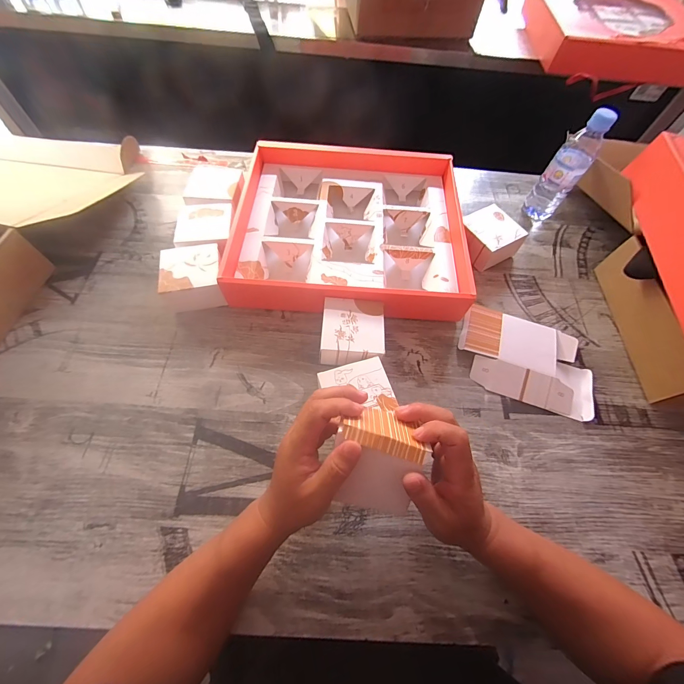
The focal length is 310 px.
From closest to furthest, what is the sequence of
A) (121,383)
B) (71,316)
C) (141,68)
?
(121,383), (71,316), (141,68)

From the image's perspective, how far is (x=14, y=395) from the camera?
424mm

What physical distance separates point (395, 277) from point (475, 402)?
23.8cm

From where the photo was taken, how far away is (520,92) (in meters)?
0.830

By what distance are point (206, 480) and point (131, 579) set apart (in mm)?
116

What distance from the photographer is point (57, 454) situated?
0.394 meters

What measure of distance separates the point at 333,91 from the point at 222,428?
1.151 m

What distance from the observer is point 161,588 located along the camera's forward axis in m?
0.286

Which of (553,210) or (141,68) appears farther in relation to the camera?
(141,68)

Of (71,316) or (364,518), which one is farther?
(71,316)

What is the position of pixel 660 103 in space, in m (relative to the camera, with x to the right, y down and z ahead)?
(0.872, -0.653, 0.861)

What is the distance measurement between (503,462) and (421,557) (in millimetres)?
159

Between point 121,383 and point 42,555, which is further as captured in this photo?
point 121,383

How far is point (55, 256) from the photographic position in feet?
1.671

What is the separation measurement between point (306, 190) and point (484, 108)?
2.199 ft

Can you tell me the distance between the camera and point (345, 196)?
61.0cm

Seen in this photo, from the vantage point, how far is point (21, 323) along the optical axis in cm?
47.1

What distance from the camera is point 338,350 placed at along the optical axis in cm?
42.2

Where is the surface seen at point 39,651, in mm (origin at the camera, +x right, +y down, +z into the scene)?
(-800, 819, 832)

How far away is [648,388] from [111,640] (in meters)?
0.699

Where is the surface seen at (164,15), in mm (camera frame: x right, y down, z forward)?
(-454, -834, 803)

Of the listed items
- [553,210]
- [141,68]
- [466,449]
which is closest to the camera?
[466,449]

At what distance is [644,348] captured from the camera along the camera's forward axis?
0.469 metres
